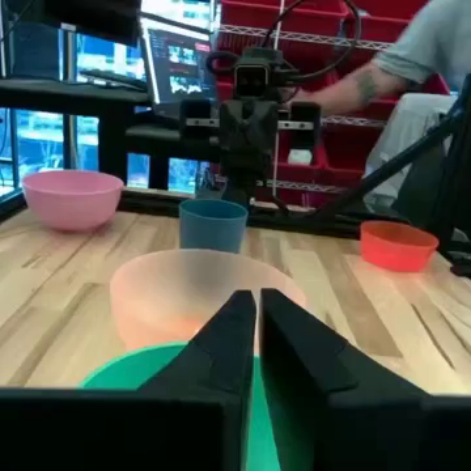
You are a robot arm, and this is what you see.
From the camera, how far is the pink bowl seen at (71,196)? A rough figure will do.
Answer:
Somewhere near 0.59 m.
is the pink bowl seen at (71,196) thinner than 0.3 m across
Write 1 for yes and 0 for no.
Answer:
1
